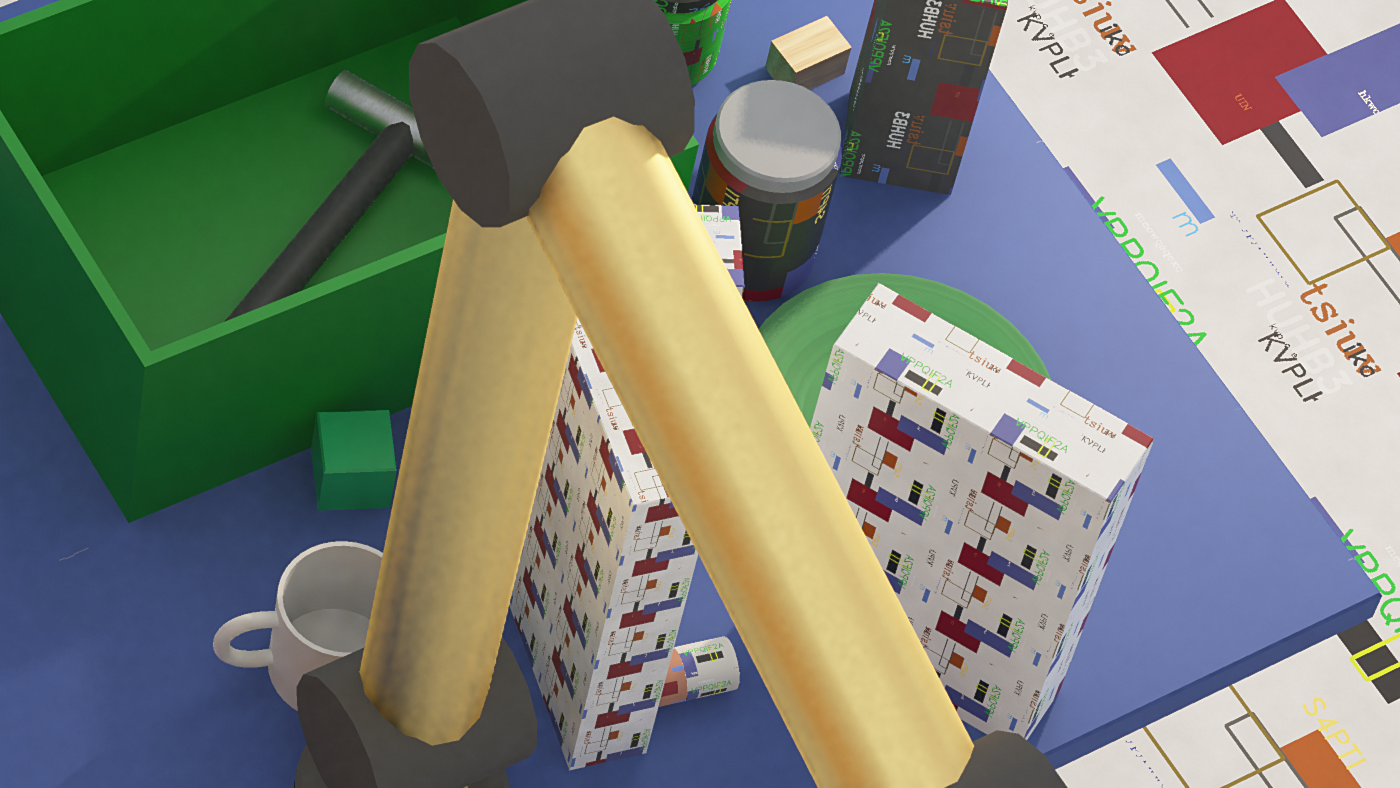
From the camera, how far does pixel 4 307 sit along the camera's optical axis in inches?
136.98

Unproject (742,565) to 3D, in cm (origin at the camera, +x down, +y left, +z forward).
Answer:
(8.1, -2.0, 265.1)

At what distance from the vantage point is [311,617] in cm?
339.6

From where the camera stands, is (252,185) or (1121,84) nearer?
(252,185)

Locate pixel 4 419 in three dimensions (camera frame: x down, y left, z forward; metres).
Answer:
(0.016, 0.426, 3.449)

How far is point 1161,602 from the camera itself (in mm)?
3493

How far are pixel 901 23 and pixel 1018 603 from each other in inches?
16.20

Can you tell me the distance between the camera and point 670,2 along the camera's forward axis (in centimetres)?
358.0

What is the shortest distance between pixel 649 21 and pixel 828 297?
87.2 cm

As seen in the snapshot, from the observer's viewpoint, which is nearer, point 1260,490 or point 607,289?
point 607,289

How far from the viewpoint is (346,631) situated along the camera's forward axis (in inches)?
133.62

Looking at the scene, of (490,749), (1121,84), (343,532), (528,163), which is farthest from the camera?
(1121,84)

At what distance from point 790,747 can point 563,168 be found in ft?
2.58

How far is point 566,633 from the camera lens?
3.31m

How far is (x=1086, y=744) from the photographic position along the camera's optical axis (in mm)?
3442

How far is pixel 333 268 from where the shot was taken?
3.54 metres

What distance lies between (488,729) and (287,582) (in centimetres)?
19.4
